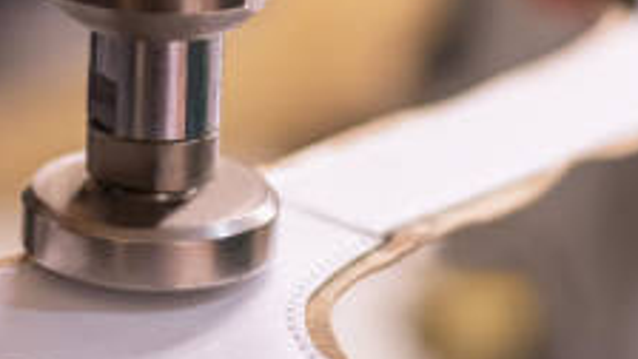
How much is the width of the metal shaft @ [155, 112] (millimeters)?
19 millimeters

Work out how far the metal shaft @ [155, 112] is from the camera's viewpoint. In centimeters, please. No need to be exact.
47 centimeters

